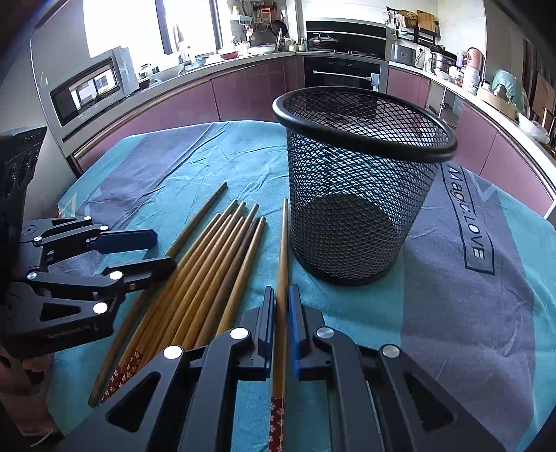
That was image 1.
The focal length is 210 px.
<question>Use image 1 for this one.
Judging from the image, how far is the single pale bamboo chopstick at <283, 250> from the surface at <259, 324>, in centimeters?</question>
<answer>7 cm</answer>
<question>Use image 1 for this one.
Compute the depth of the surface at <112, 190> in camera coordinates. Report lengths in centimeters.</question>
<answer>23 cm</answer>
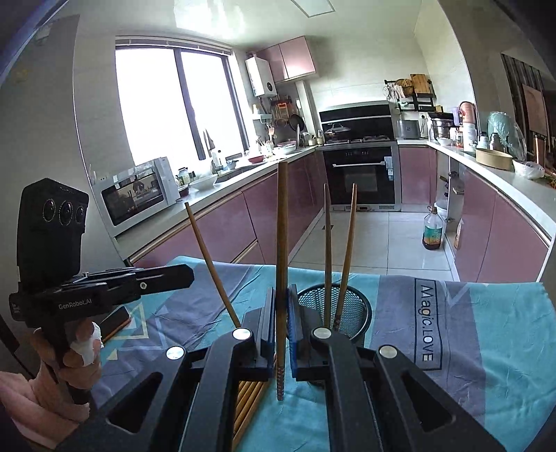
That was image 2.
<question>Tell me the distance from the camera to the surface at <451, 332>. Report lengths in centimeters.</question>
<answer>20 cm</answer>
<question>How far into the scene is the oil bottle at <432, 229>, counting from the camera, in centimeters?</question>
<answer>134 cm</answer>
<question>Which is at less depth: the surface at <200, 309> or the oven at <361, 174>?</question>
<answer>The surface at <200, 309></answer>
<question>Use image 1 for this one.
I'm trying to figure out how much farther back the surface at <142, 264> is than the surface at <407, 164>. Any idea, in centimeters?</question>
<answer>6 cm</answer>
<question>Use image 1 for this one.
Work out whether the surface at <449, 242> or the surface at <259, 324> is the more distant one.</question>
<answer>The surface at <449, 242></answer>
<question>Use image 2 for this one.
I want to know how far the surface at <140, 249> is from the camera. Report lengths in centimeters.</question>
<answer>66 cm</answer>
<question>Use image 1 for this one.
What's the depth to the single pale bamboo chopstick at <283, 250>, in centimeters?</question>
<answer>15 cm</answer>
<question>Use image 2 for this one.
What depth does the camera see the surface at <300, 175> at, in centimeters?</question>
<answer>190 cm</answer>
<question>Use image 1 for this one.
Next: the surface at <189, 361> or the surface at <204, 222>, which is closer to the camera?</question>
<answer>The surface at <189, 361></answer>
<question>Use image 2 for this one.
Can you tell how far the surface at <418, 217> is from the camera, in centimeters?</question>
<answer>191 cm</answer>
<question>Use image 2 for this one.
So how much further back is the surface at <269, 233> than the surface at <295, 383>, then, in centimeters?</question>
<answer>122 cm</answer>
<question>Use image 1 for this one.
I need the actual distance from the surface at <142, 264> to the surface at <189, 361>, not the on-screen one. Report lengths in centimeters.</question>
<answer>8 cm</answer>
